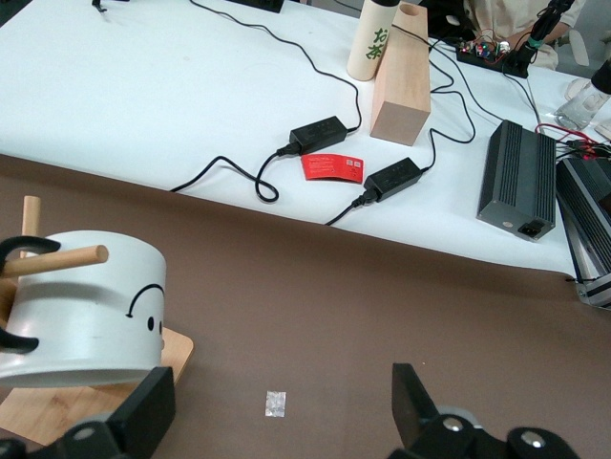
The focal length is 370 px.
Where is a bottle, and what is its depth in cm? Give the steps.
Location: (380, 24)
Endpoints: (356, 32), (386, 42)
Apparent size = √((386 − 356)² + (42 − 32)²) = 32 px
True size ≈ 6.8 cm
Distance from the camera = focal length × true size / apparent size = 370 × 6.8 / 32 = 78.6 cm
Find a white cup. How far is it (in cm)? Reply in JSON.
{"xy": [94, 316], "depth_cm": 21.4}
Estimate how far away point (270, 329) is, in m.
0.516
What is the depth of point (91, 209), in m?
0.563
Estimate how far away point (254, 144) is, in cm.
70.2
